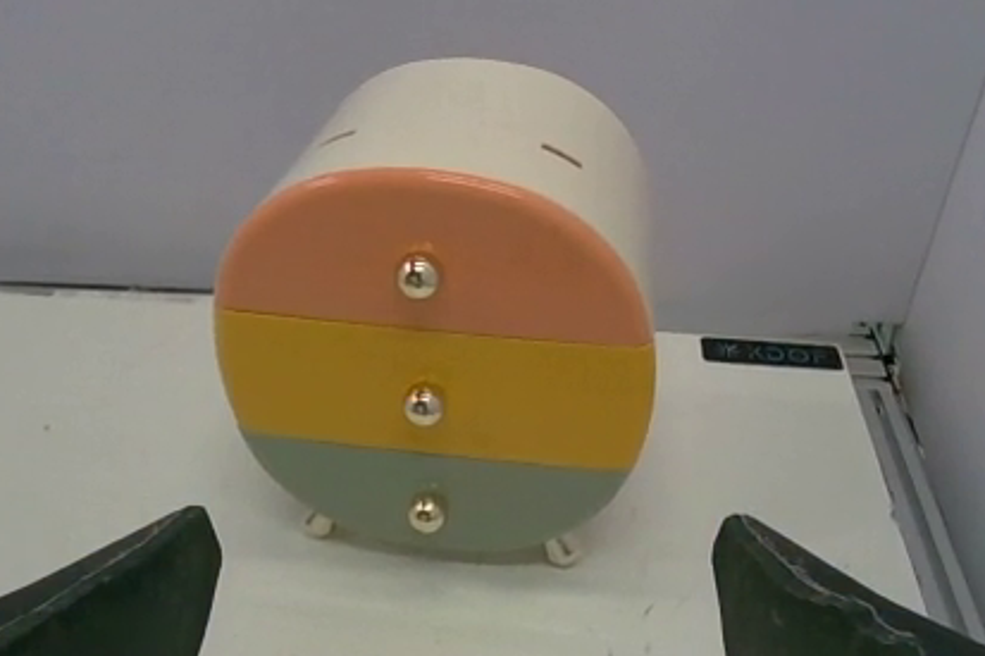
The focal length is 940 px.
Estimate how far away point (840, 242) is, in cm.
75.0
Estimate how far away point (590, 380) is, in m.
0.46
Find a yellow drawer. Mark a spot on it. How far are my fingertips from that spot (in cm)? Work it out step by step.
Where the fingertips would meet: at (461, 533), depth ~ 14.9 cm
Yellow drawer: at (525, 401), depth ~ 47.2 cm
Ahead = object depth - fingertip depth = 47.2 - 14.9 = 32.3 cm
Right of the fingertips ~ 1.9 cm
Down from the fingertips ~ -3.0 cm
Distance = sqrt(ahead**2 + right**2 + down**2) = sqrt(32.3**2 + 1.9**2 + (-3.0)**2) = 32.5 cm
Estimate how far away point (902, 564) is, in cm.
57.8
